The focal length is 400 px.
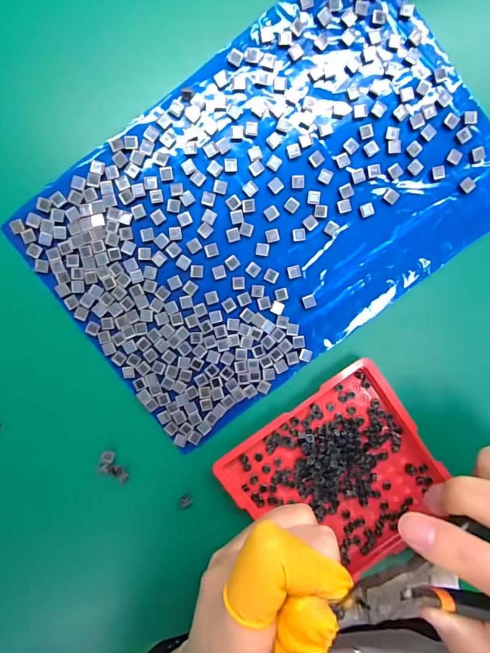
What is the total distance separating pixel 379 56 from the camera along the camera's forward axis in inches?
8.00

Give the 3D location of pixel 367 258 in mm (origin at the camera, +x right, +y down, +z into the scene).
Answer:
(64, -35, 210)

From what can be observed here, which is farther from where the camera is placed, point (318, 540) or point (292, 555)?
point (318, 540)

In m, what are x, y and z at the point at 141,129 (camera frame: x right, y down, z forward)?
(-0.051, -0.096, 0.197)

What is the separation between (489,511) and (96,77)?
459 mm

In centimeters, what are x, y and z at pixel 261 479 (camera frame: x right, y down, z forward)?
(0.9, 8.3, 21.5)

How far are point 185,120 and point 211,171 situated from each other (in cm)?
2.8

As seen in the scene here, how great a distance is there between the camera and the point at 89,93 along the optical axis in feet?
1.303

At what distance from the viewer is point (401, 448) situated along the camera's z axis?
8.55 inches

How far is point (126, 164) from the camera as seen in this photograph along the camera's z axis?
19.7cm

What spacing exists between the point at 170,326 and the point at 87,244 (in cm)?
5.8

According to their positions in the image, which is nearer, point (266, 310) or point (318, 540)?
point (318, 540)

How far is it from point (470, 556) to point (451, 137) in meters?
0.192

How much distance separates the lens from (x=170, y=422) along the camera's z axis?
0.683 ft

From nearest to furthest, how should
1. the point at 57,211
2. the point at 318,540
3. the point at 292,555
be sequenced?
1. the point at 292,555
2. the point at 318,540
3. the point at 57,211

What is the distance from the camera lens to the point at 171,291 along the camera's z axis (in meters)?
0.203

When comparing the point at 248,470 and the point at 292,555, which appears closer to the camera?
the point at 292,555

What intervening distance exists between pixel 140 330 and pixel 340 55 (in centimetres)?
16.9

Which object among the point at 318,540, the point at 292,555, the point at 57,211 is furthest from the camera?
the point at 57,211

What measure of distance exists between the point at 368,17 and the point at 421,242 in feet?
0.367

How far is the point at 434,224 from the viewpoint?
209 millimetres

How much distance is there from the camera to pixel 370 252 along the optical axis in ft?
0.688

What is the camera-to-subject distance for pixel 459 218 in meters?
0.209
